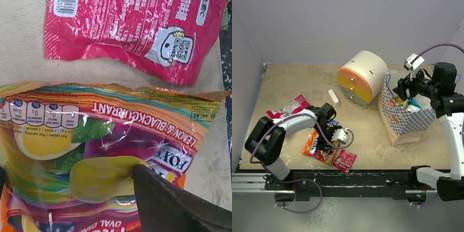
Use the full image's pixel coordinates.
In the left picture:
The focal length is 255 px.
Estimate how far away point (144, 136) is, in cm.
13.9
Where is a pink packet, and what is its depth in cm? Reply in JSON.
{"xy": [137, 16], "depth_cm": 13.1}
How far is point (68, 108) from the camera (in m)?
0.122
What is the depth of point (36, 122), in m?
0.121
